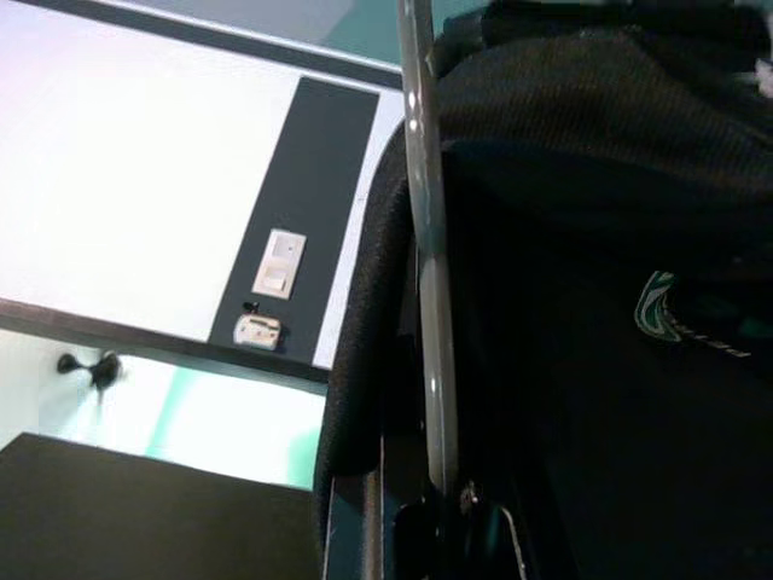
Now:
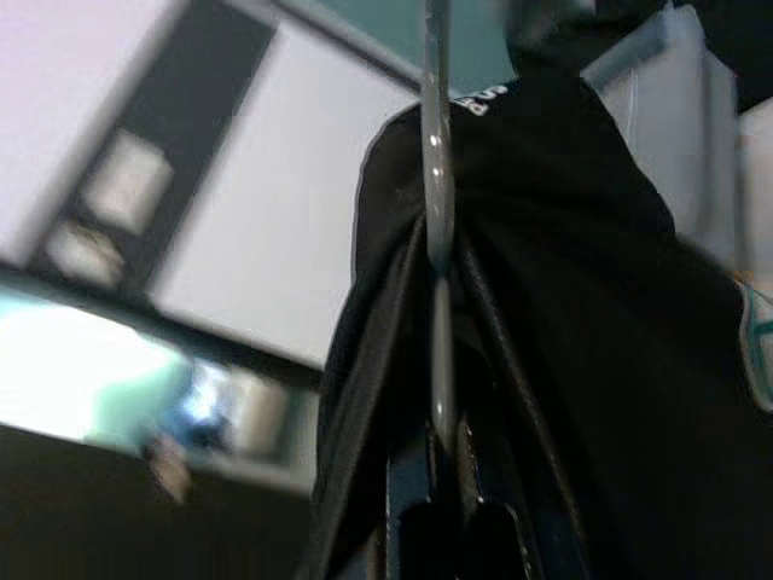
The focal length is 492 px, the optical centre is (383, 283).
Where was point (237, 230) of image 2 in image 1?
hidden
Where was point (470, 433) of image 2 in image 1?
on the gripper
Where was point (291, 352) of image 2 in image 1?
hidden
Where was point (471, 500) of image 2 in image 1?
on the gripper
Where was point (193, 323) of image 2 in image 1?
hidden
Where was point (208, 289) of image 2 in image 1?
hidden
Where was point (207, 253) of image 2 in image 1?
hidden
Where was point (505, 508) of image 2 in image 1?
on the gripper
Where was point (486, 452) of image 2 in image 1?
on the gripper
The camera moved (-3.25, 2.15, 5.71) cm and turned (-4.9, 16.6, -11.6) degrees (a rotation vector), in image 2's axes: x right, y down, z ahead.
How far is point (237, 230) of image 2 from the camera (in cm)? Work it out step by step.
Same point in image 1: hidden, so can't triangulate
Depth by eye ≈ 90.8 cm
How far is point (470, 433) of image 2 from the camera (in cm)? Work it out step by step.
Same point in image 1: it moves with the camera, so can't triangulate
Depth by eye ≈ 7.1 cm
